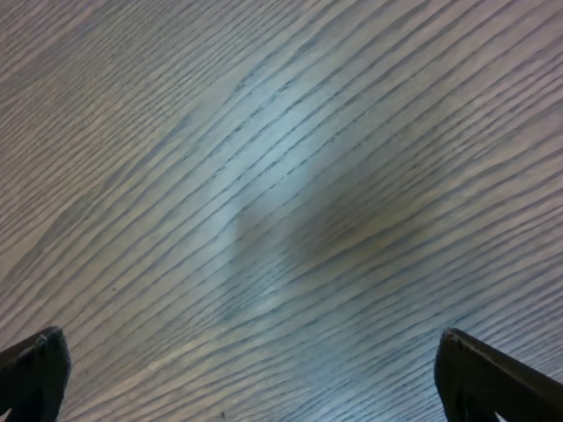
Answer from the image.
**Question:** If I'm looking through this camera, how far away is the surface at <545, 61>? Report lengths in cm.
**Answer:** Close to 21.0 centimetres.

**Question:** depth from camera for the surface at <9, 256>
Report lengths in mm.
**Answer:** I'd say 250 millimetres.

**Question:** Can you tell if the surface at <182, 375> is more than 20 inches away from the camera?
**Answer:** No.

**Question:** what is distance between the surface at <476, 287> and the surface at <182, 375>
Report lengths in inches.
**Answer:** Best guess: 7.5 inches.

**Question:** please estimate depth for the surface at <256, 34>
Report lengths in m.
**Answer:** The depth is 0.221 metres.

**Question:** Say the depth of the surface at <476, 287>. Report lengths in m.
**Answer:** The camera is 0.226 metres from the surface at <476, 287>.

